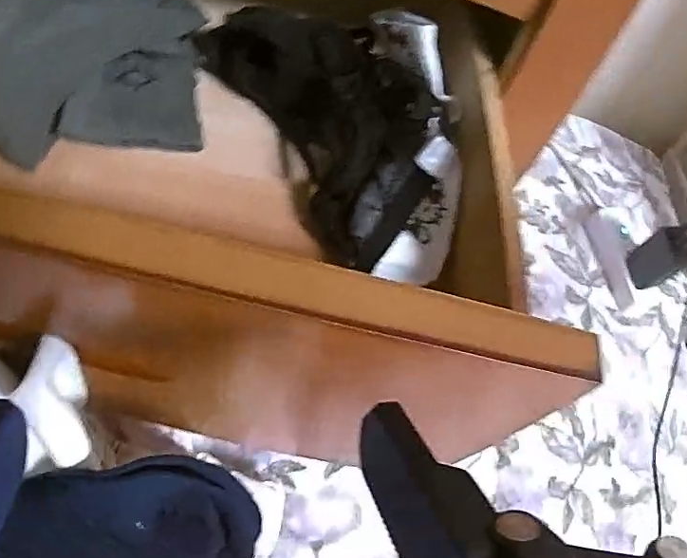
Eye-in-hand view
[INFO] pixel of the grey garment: (55, 68)
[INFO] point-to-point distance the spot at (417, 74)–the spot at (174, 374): 0.209 m
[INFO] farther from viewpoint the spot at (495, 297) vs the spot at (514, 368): The spot at (495, 297)
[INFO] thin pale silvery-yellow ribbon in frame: No
